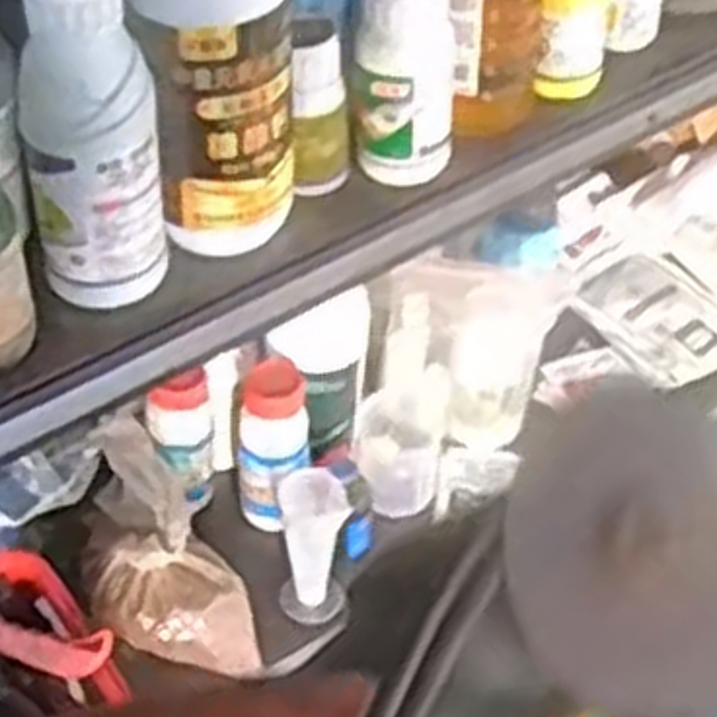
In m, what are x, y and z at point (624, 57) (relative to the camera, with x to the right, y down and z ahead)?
(0.170, -0.195, 0.976)

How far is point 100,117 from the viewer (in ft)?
2.370

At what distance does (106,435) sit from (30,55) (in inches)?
20.08

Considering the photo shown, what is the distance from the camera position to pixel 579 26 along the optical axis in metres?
0.919

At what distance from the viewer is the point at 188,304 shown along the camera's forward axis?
82.3 centimetres

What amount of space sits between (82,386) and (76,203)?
0.109 m

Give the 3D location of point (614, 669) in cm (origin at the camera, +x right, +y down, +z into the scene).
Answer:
(7.4, 9.1, 42.6)

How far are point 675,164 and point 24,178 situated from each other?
888mm

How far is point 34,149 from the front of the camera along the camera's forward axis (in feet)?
2.480

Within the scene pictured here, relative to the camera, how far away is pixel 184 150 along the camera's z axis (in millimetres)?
821

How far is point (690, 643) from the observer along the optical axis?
0.434 meters

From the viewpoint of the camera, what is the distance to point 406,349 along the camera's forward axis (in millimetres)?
1283

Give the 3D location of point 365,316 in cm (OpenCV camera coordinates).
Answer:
(0.4, -3.4, 121.1)

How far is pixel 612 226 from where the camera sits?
149.6 centimetres

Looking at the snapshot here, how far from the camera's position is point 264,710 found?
38.4 cm
